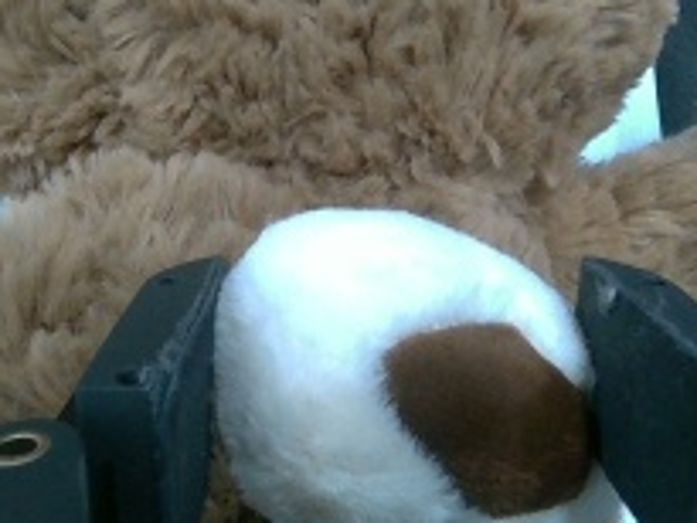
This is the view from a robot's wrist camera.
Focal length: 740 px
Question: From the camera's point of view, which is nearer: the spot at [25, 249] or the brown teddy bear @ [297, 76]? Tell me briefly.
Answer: The spot at [25, 249] is nearer the lens.

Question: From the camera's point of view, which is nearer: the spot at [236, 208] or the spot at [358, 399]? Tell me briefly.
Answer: The spot at [358, 399] is nearer the lens.

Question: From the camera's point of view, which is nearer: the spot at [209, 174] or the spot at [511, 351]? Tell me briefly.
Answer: The spot at [511, 351] is nearer the lens.

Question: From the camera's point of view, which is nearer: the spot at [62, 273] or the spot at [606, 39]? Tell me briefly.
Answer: The spot at [62, 273] is nearer the lens.

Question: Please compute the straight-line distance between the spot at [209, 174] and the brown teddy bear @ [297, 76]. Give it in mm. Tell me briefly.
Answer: They're about 29 millimetres apart.

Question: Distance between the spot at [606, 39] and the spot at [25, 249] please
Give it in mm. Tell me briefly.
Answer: Approximately 111 millimetres.

